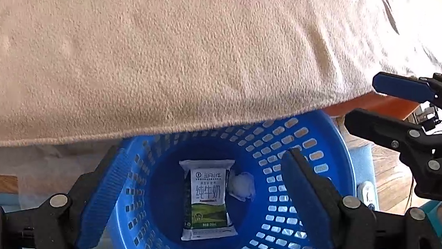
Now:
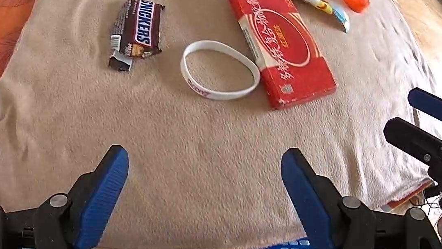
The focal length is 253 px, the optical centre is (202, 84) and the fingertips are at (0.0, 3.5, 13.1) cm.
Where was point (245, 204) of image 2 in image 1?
[187, 71]
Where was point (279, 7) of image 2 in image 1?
out of view
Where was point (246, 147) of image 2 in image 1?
[186, 16]
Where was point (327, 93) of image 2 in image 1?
out of view
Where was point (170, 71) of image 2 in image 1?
out of view
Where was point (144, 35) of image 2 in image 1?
out of view
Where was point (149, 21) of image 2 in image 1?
out of view
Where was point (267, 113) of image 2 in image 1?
out of view
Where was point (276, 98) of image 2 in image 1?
out of view
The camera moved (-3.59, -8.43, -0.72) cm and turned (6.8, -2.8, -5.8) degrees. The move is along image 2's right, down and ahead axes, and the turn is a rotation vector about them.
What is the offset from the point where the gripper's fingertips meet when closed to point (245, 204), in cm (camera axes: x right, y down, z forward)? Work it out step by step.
Match in image 1: (187, 71)
Lens distortion: too large to triangulate
Estimated depth ≈ 18.3 cm
Right of the camera ≈ 3.4 cm
Down from the camera ≈ 9.6 cm
Offset = (right, down, depth) - fingertips = (3.4, 9.6, 18.3) - (0.0, 3.5, 13.1) = (3.4, 6.1, 5.2) cm
Between the fingers? no
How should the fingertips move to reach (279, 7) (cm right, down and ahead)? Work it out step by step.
Match in image 1: out of view, so can't triangulate
Estimated depth ≈ 26.0 cm
Right of the camera ≈ 8.5 cm
Down from the camera ≈ -8.4 cm
Offset = (right, down, depth) - fingertips = (8.5, -8.4, 26.0) - (0.0, 3.5, 13.1) = (8.5, -11.9, 12.9) cm
Between the fingers? no
